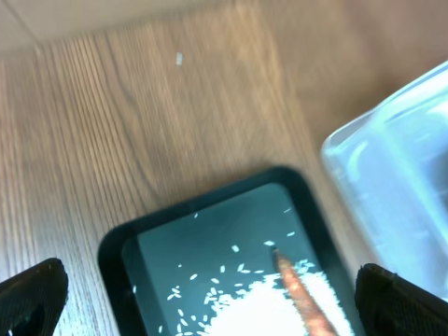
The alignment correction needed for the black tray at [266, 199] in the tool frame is 52 mm to the right and 83 mm down.
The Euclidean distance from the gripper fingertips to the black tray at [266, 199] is 203 mm.
